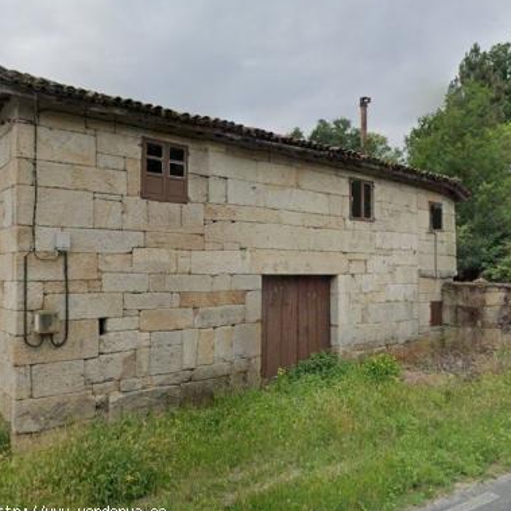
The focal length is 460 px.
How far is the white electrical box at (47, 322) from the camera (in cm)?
511.7
